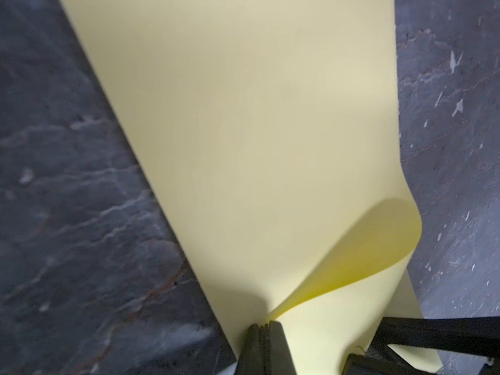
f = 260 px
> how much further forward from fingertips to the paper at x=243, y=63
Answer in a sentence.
The axial distance from the jaws to the paper at x=243, y=63 is 0.5 in.
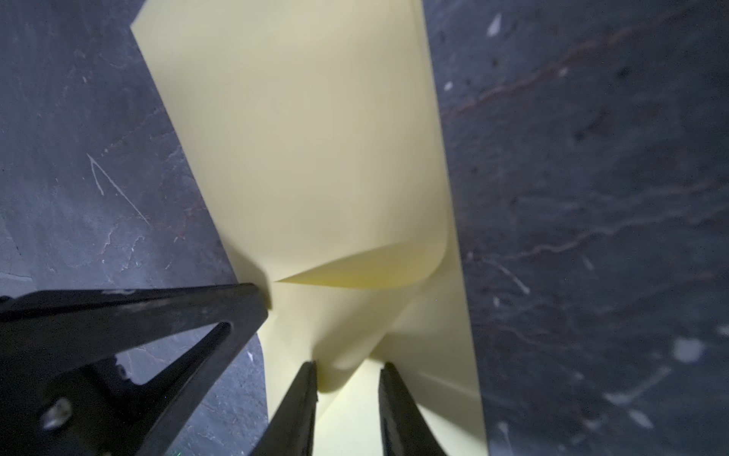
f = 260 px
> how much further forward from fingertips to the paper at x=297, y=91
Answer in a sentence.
The axial distance from the jaws to the paper at x=297, y=91 is 1.1 in.
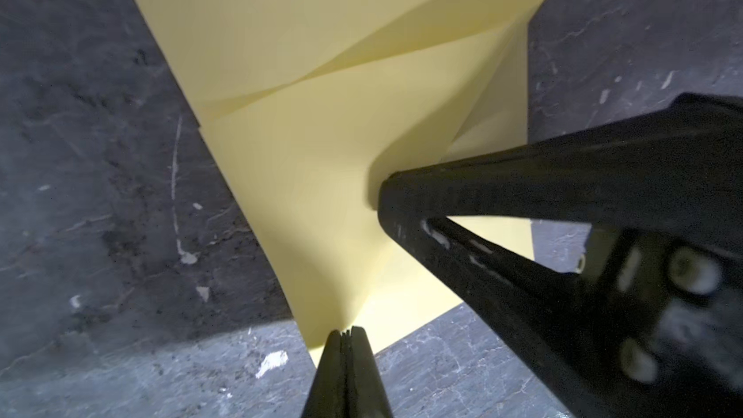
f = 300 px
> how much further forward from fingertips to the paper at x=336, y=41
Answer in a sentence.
The axial distance from the jaws to the paper at x=336, y=41 is 0.8 in.
